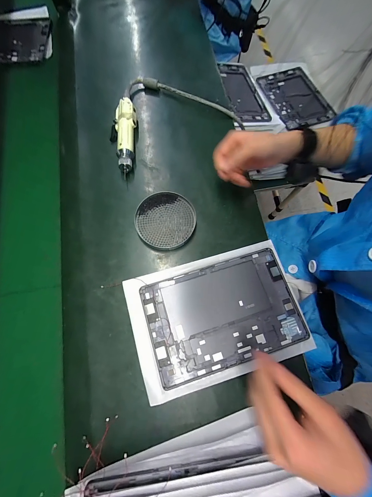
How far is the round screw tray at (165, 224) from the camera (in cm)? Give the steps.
Opposite edges: (134, 221), (196, 221)
Actual size across the line of sight ≈ 11.9 cm
Size in the image = 196 - 134 = 62 px
Focal length ≈ 210 px
Distance from the camera = focal length * actual size / size in the image = 210 * 11.9 / 62 = 40.3 cm
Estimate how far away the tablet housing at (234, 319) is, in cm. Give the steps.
Opposite edges: (150, 341), (293, 296)
Actual size across the line of sight ≈ 25.9 cm
Size in the image = sqrt((293 - 150)^2 + (341 - 296)^2) = 150 px
Distance from the camera = focal length * actual size / size in the image = 210 * 25.9 / 150 = 36.3 cm
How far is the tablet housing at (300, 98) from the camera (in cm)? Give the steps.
Opposite edges: (256, 78), (335, 115)
Actual size across the line of sight ≈ 29.2 cm
Size in the image = sqrt((335 - 256)^2 + (115 - 78)^2) = 87 px
Distance from the camera = focal length * actual size / size in the image = 210 * 29.2 / 87 = 70.5 cm
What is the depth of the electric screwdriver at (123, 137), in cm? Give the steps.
Opposite edges: (130, 99), (124, 178)
Actual size across the line of sight ≈ 16.8 cm
Size in the image = sqrt((130 - 124)^2 + (178 - 99)^2) = 79 px
Distance from the camera = focal length * actual size / size in the image = 210 * 16.8 / 79 = 44.7 cm
